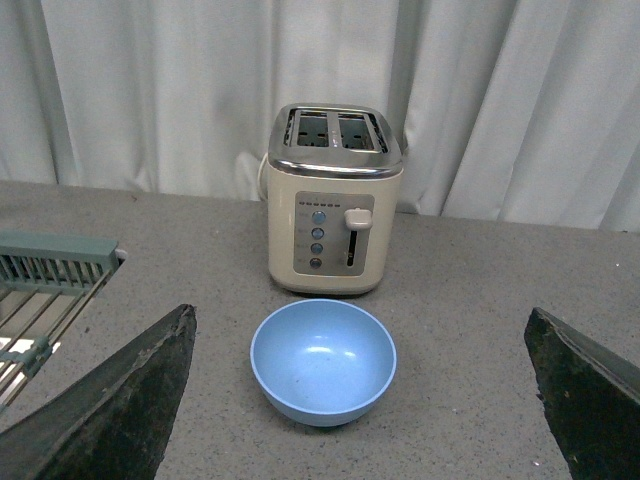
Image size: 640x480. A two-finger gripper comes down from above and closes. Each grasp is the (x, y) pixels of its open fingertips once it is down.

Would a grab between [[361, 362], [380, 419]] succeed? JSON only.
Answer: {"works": false, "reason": "finger_hits_object"}

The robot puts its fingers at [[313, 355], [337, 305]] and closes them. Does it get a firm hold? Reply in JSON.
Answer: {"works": false, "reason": "blocked"}

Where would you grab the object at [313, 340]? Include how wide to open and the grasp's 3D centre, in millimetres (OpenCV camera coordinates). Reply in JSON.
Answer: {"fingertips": [[340, 373], [402, 405]], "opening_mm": 64, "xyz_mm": [47, 134, 372]}

